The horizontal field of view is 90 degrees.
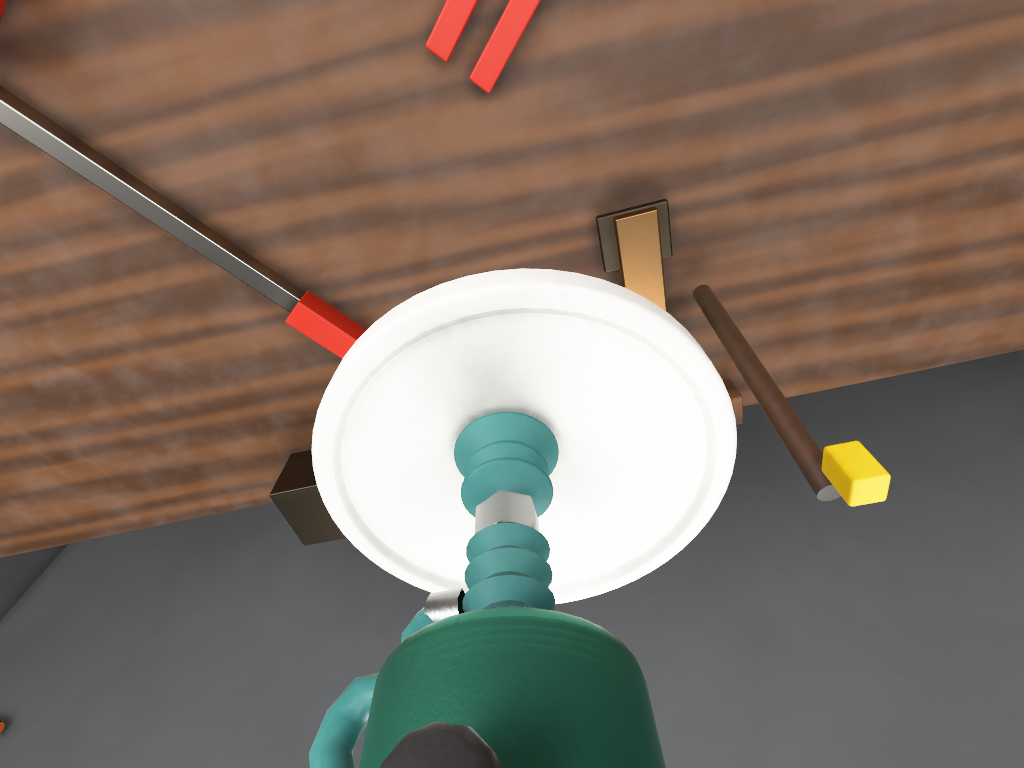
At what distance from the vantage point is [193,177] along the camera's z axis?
1.366 ft

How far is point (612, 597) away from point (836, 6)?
1023mm

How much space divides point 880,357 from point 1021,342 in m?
0.14

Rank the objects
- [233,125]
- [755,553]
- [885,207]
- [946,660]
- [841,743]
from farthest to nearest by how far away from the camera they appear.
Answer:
[755,553] > [946,660] > [841,743] > [885,207] > [233,125]

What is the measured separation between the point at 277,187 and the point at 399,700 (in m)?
0.45

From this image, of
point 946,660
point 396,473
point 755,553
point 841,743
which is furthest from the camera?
point 755,553

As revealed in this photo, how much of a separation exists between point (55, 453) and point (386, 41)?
560mm

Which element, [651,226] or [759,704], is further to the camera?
[759,704]

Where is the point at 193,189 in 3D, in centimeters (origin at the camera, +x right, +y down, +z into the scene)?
(-26.1, -15.9, 42.1)

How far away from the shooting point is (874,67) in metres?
0.38

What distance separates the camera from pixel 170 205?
420mm

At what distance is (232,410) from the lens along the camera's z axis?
540mm

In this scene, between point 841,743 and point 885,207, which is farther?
point 841,743

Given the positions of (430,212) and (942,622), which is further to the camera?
(942,622)

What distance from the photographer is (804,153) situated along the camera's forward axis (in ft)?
1.36

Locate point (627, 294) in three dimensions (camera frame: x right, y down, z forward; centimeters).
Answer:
(2.4, -1.9, 10.7)

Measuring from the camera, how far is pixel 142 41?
0.37 m

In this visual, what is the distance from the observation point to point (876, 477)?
24.4 cm

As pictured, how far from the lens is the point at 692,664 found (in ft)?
3.09

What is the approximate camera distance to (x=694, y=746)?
0.84 metres

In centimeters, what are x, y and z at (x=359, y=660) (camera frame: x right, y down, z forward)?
(-33.0, 59.9, 111.4)

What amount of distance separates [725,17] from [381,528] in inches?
16.51

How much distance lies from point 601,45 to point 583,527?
1.216ft
